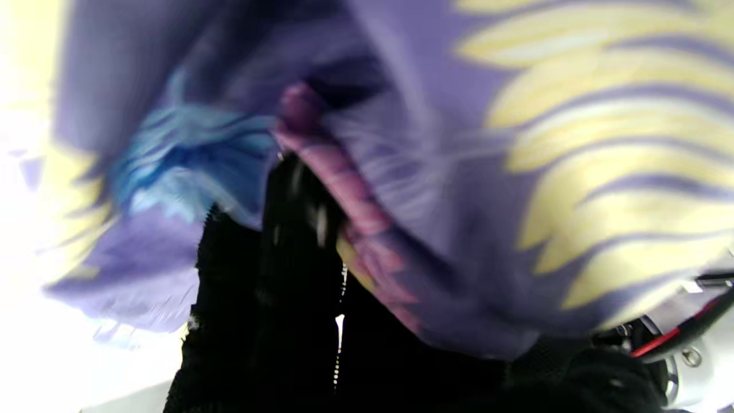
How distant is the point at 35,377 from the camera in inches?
8.50

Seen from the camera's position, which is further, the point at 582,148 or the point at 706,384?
the point at 706,384

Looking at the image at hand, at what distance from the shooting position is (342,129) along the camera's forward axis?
0.081m

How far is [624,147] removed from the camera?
0.073 metres

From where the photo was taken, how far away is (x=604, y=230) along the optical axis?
7.7cm

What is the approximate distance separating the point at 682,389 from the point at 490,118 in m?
0.255

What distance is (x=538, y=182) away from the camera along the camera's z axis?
0.243 ft

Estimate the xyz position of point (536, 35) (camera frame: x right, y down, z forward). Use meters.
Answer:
(0.036, -0.036, 0.064)

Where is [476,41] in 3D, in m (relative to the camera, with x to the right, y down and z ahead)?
(0.024, -0.035, 0.065)

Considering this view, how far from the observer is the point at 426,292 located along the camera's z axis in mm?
85

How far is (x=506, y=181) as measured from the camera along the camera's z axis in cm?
7.5

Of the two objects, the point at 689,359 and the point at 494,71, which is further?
the point at 689,359

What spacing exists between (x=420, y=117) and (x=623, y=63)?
4.4cm

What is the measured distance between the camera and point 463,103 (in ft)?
0.231

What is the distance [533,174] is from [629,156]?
23mm

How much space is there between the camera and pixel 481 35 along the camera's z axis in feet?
0.211

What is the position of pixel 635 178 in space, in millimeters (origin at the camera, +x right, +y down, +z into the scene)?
(67, -8, 75)

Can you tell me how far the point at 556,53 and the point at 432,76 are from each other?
2.6cm

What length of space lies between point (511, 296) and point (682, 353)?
0.693ft

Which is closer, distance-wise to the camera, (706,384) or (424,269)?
(424,269)

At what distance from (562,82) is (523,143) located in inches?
0.57
